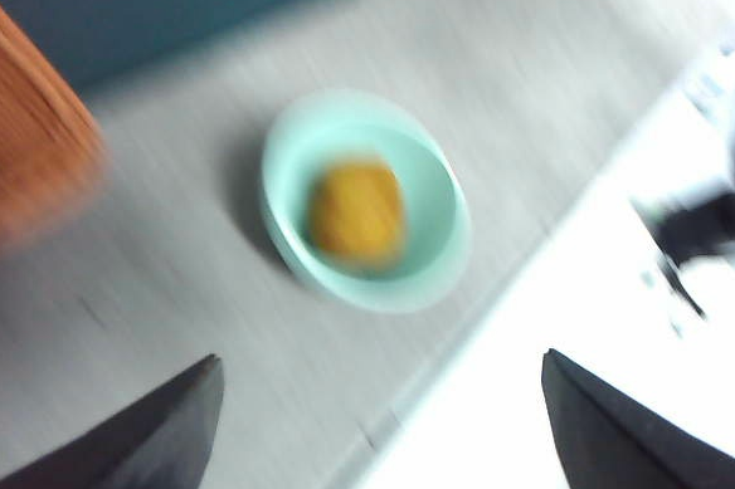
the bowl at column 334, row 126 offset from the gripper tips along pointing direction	0.25 meters
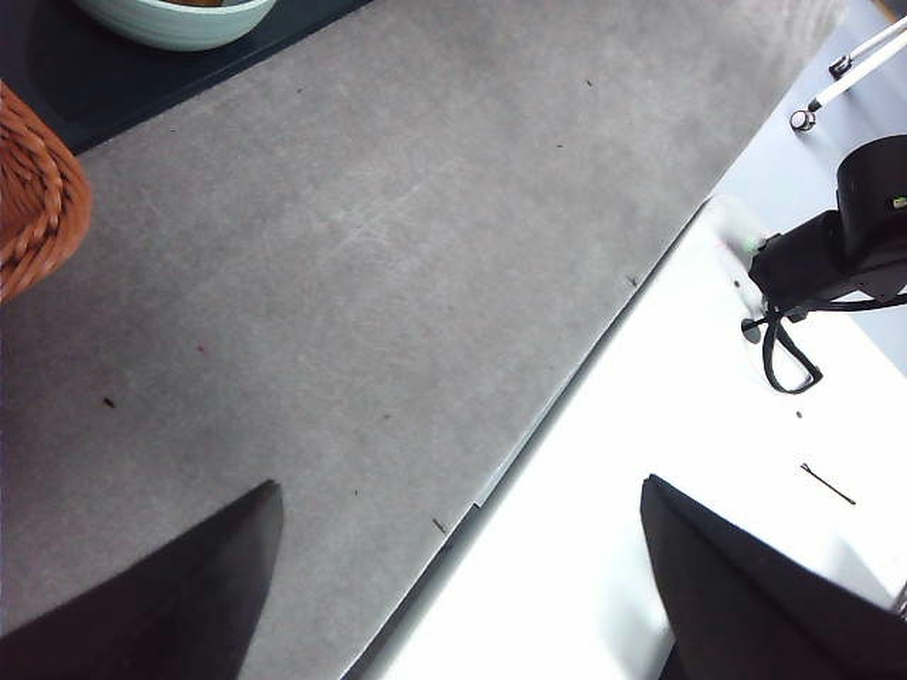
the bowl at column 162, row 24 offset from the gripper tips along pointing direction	0.22 meters
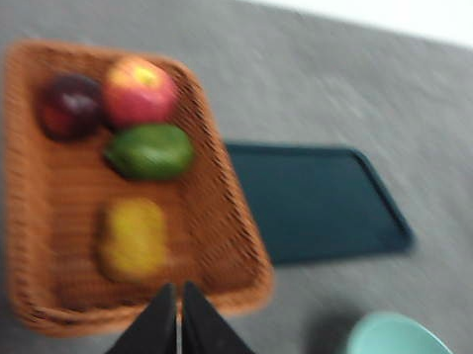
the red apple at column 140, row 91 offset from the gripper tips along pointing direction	0.32 meters
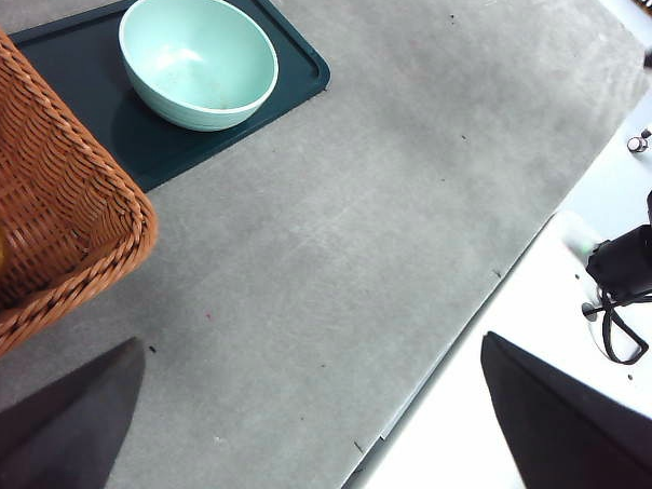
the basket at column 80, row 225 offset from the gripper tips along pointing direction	0.20 meters
